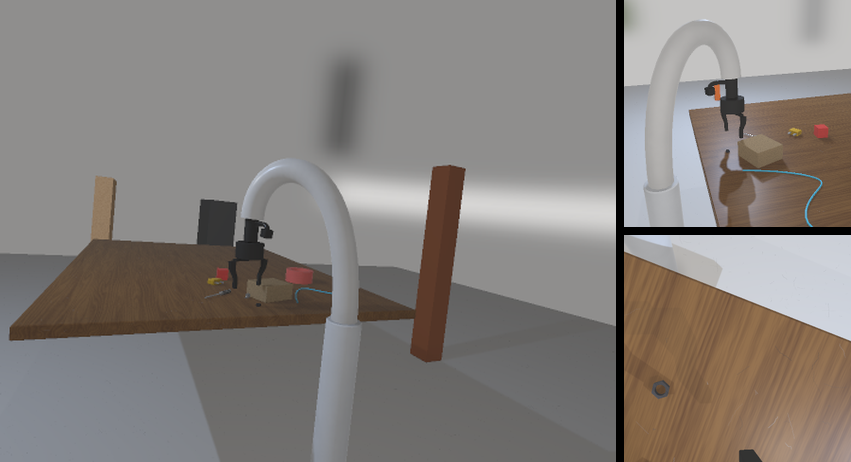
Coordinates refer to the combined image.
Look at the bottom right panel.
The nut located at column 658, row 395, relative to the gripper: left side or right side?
Left for the nut located at column 658, row 395.

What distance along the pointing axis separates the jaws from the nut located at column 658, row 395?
Roughly 4 centimetres.

